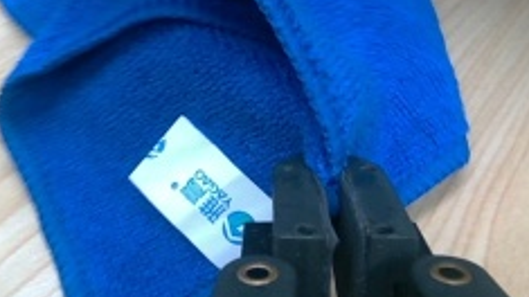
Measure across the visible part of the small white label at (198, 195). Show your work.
True span ≈ 1.8 cm
Edges: (171, 224), (231, 163)
Span in pixels = √((231 − 171)² + (224 − 163)²) = 86 px
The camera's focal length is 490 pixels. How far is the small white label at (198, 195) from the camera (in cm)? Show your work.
Depth = focal length × true span ÷ span in pixels = 490 × 1.8 ÷ 86 = 10.3 cm
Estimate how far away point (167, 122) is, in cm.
11.0
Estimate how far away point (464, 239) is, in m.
0.130
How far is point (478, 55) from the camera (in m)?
0.163
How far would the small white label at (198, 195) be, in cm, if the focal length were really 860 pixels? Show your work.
Depth = focal length × true span ÷ span in pixels = 860 × 1.8 ÷ 86 = 18.0 cm
